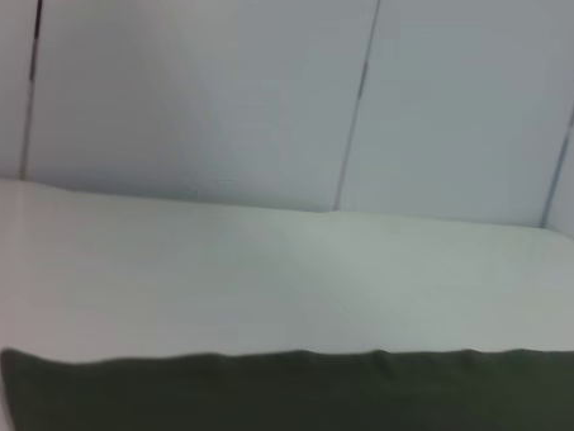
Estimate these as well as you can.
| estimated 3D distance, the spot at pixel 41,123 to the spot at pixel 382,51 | 41.6 centimetres. |
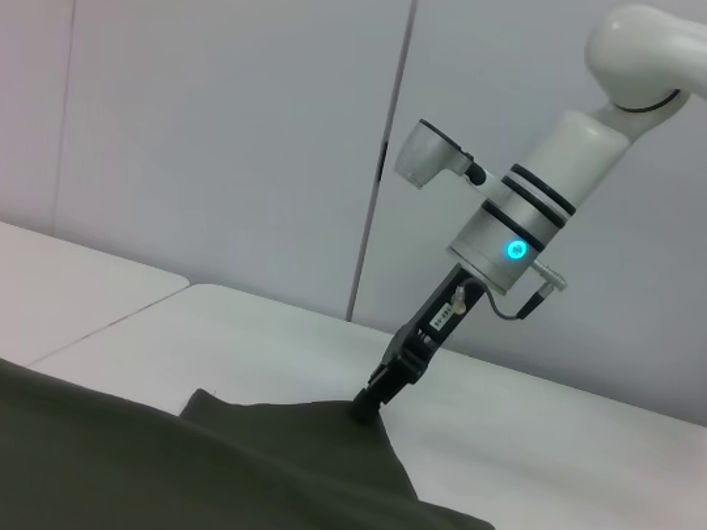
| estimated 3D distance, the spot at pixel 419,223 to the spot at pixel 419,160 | 30.4 centimetres. |
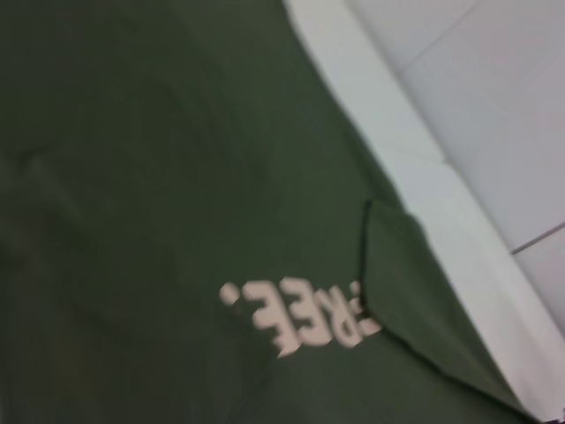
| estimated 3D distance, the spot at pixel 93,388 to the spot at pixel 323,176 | 34.7 centimetres. |
